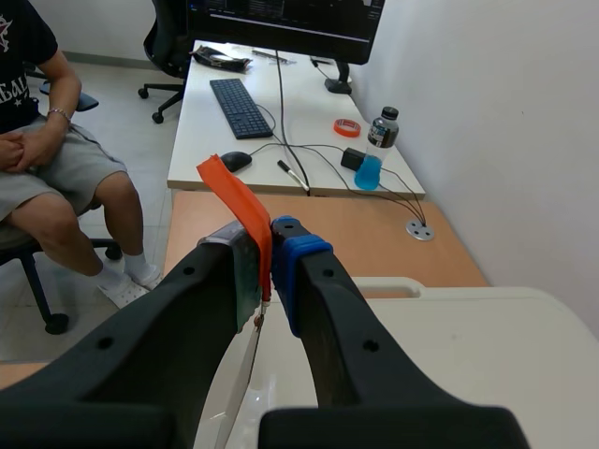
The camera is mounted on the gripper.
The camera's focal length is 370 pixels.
Say which is nearer to the lens: the spot at (556, 195) or the orange handle seen at (235, 198). Tell me briefly.
=> The orange handle seen at (235, 198) is nearer.
camera to the seated person seen at (51, 159) longer than camera to the spot at (309, 402)?
=> yes
camera-to-keyboard seen at (241, 107) minus camera-to-spot at (416, 249)? Tell me briefly.
=> Depth difference is 323 millimeters.
If I'm looking through this camera, how far away is the spot at (75, 228)? Tell me briefly.
=> Roughly 1015 millimeters.
What depth would a depth sensor at the camera report for the spot at (170, 110)? Tell me briefly.
=> About 2458 millimeters.
What's the distance from my viewpoint to the spot at (106, 263)? Tell me briefly.
=> Maybe 1469 millimeters.
Measure the spot at (282, 72) to the seated person seen at (51, 159), straight line. Tell me briefly.
=> The distance is about 895 millimeters.
